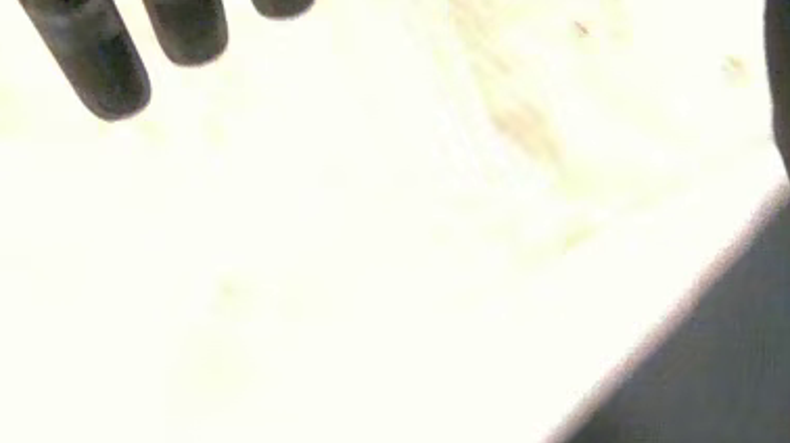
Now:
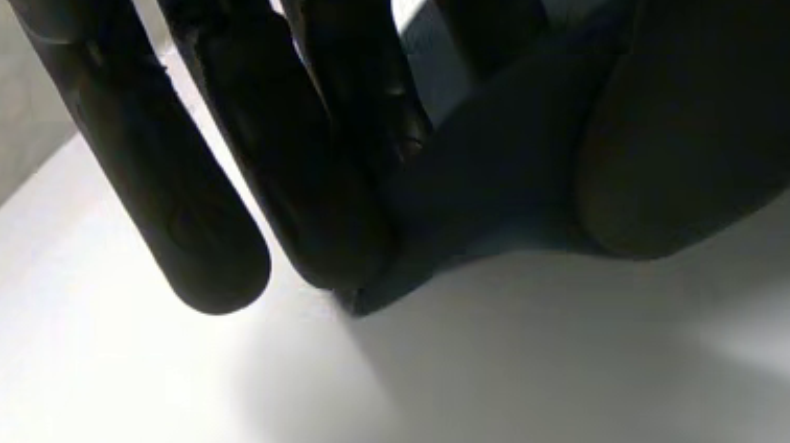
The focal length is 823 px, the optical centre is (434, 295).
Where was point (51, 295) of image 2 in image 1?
out of view
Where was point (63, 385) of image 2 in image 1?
out of view
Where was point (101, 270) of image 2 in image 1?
out of view
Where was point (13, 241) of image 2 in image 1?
out of view
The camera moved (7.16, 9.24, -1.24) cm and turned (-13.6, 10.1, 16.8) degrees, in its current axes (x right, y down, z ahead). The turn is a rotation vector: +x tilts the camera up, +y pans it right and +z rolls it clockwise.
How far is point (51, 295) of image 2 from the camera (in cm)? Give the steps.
Match in image 1: out of view, so can't triangulate
Depth ≈ 39.2 cm
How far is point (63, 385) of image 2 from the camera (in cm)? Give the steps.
Match in image 1: out of view, so can't triangulate
Depth ≈ 32.0 cm
